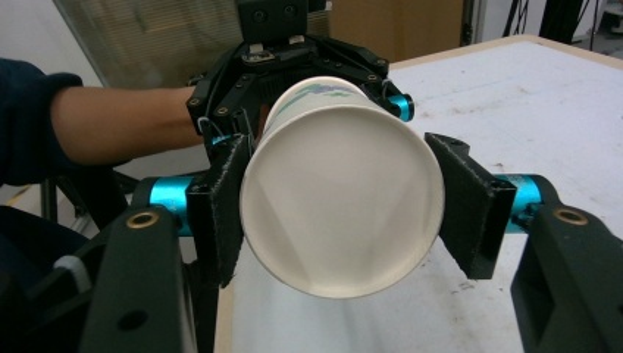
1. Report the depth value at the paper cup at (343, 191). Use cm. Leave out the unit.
8.3
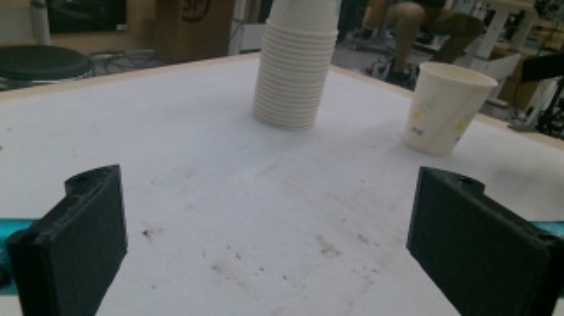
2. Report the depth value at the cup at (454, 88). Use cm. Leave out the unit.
36.2
